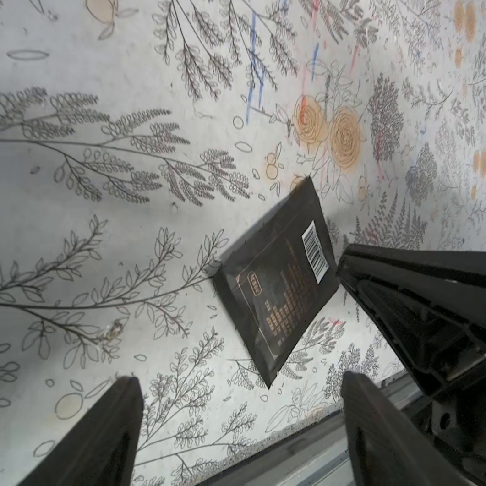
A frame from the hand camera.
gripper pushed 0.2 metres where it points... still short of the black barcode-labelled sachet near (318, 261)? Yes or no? No.
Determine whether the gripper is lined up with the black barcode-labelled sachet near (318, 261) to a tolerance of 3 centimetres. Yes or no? No.
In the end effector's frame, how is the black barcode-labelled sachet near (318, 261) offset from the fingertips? 0.052 metres right; 0.026 metres down; 0.100 metres forward.
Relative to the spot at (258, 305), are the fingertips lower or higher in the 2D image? Lower.
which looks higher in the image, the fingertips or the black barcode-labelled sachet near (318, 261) The black barcode-labelled sachet near (318, 261).
